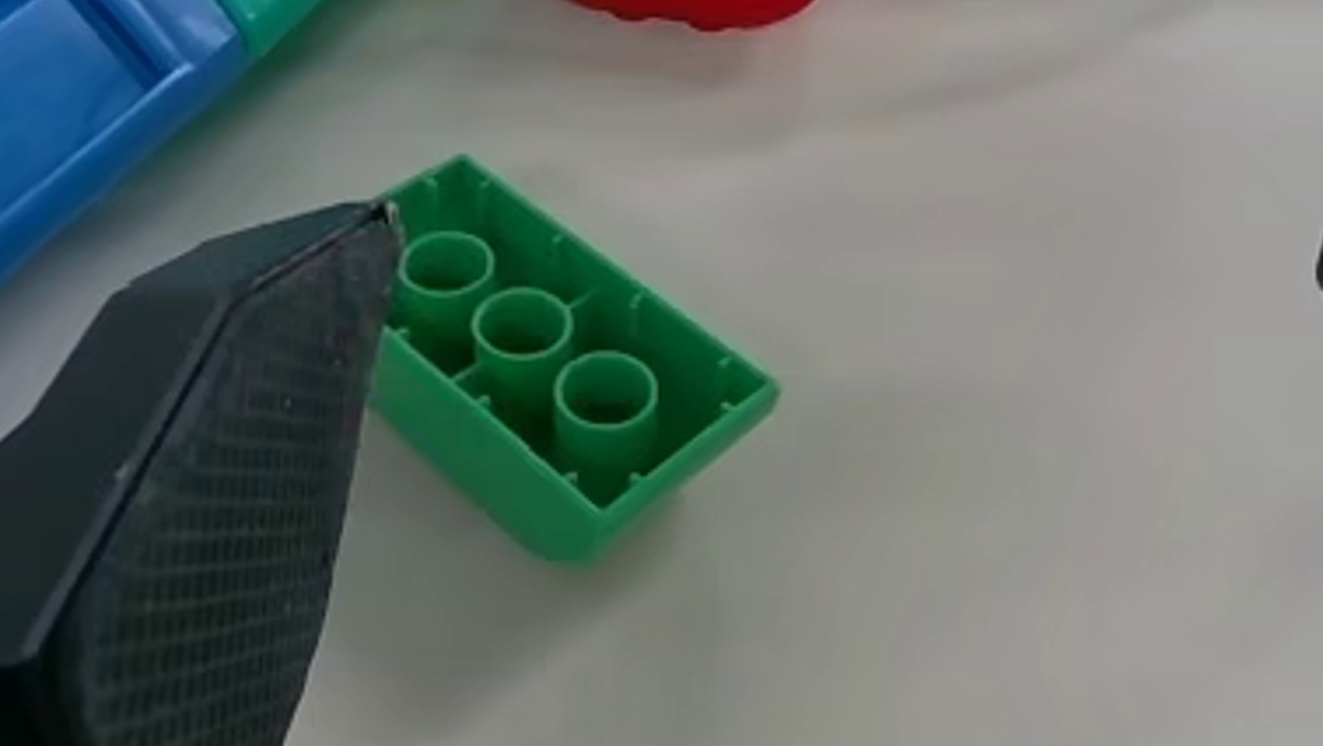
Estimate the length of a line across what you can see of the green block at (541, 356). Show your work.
Actual span: about 3.5 cm
Endpoints: (452, 479), (609, 264)
Span in pixels = sqrt((609 - 452)^2 + (479 - 264)^2) = 266 px
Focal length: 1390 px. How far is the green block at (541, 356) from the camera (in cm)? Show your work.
Depth = focal length * actual span / span in pixels = 1390 * 3.5 / 266 = 18.3 cm
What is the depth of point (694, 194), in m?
0.243
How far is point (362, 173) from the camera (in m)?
0.240
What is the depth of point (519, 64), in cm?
26.7
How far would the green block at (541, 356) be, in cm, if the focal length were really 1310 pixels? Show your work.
Depth = focal length * actual span / span in pixels = 1310 * 3.5 / 266 = 17.2 cm
